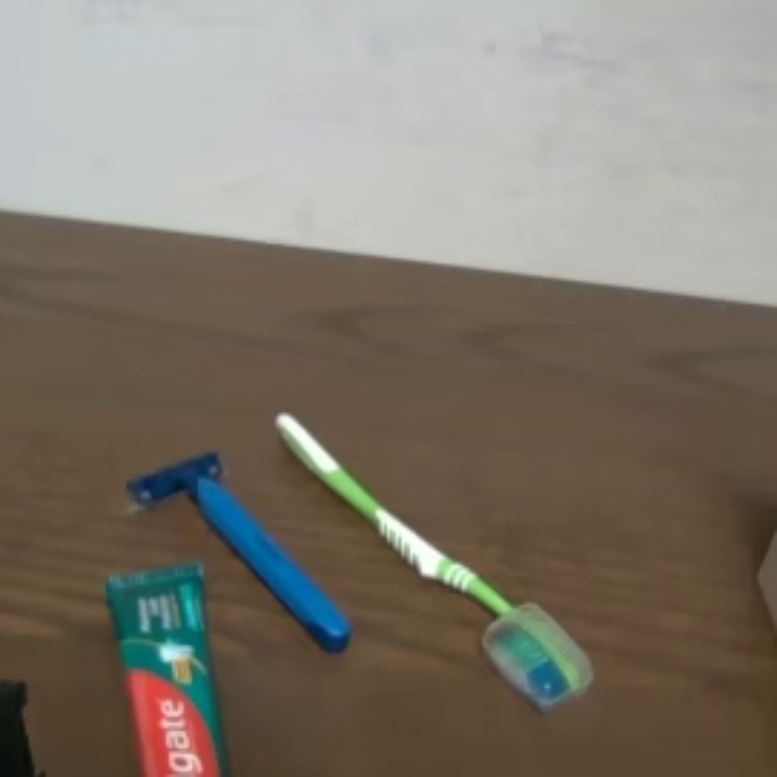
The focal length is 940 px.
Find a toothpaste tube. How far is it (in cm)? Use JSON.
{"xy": [153, 597], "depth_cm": 31.9}
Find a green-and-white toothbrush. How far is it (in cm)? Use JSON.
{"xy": [537, 652], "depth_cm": 31.8}
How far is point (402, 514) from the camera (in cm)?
39.4
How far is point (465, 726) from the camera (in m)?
0.305
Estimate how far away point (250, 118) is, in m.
0.571
